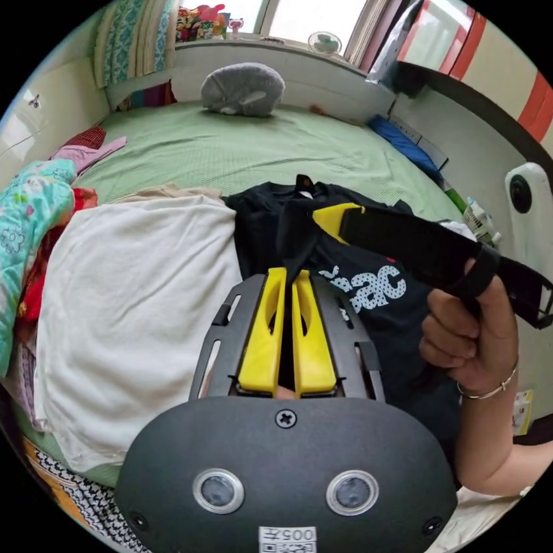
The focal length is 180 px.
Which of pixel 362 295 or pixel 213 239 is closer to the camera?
pixel 213 239

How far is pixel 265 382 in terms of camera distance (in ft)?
0.203

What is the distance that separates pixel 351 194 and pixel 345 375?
1.637ft

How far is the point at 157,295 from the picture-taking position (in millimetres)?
170

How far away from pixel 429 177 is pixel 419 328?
3.967 ft

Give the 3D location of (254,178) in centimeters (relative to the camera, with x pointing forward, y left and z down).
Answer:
(42.9, 5.8, -24.9)

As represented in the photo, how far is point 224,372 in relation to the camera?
0.213ft

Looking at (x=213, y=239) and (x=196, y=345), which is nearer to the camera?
(x=196, y=345)

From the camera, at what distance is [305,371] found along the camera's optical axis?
0.213 ft

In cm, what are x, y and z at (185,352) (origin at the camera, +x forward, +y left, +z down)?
(15.7, 9.0, 7.3)

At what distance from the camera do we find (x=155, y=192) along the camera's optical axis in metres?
0.238

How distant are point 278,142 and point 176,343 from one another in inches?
28.75

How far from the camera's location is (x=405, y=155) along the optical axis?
915 mm

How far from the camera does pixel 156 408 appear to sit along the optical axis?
120 mm

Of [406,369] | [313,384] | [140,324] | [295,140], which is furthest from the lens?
[295,140]

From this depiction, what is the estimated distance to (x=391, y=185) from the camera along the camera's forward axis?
0.577 metres

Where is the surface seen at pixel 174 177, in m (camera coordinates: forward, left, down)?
(0.399, 0.269, -0.258)

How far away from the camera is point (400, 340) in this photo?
293 mm

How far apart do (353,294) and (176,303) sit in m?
0.287

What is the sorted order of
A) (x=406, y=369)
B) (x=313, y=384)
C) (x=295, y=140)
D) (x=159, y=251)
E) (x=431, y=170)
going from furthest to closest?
(x=431, y=170)
(x=295, y=140)
(x=406, y=369)
(x=159, y=251)
(x=313, y=384)

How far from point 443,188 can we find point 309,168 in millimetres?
1161

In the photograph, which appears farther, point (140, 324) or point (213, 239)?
point (213, 239)

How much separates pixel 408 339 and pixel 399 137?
1500 mm
